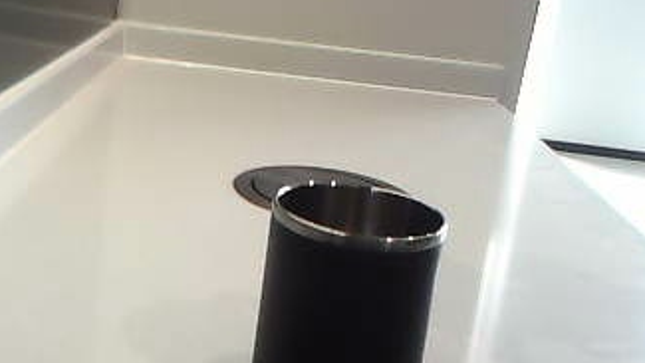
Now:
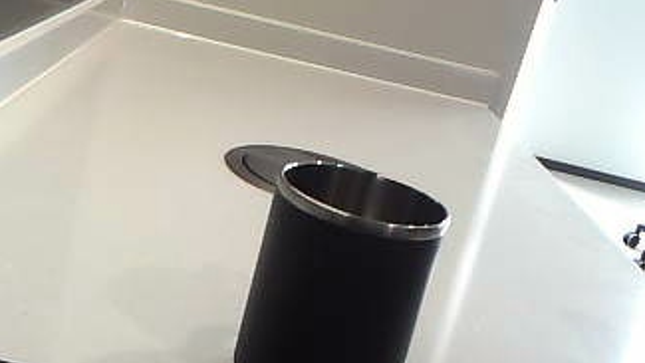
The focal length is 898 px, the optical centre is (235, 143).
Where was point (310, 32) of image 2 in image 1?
[311, 47]
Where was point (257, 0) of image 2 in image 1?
[254, 21]
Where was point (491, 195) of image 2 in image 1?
[505, 190]
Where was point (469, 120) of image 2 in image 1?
[479, 116]
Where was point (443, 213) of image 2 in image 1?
[440, 220]
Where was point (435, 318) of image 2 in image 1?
[454, 323]
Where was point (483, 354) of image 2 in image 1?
[504, 354]
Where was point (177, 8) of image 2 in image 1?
[177, 38]
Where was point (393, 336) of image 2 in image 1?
[405, 348]
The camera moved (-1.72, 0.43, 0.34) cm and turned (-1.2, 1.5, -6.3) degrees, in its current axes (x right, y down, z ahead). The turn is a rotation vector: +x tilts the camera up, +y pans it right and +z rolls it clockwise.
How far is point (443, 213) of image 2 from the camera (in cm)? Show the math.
Same point in image 1: (440, 220)
Lens distortion: small
Corrected for the turn = (440, 220) rotated by (1.2, -1.5, 6.3) degrees = (407, 221)
Parallax in x = 407 - 443 = -36 px
Pixels from centre = 407 - 235 = 172 px
Depth = (focal length * move right - pixels from centre * move ahead) / parallax = (898 * (-1.72) - 172 * 0.34) / (-36) = (-1544.56 - 58.48) / (-36) = -1603.04 / (-36) = 44.5 cm
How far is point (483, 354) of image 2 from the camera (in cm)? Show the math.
Same point in image 1: (504, 354)
Lens distortion: small
Corrected for the turn = (504, 354) rotated by (1.2, -1.5, 6.3) degrees = (454, 359)
Parallax in x = 454 - 483 = -29 px
Pixels from centre = 454 - 235 = 219 px
Depth = (focal length * move right - pixels from centre * move ahead) / parallax = (898 * (-1.72) - 219 * 0.34) / (-29) = (-1544.56 - 74.46) / (-29) = -1619.02 / (-29) = 55.8 cm
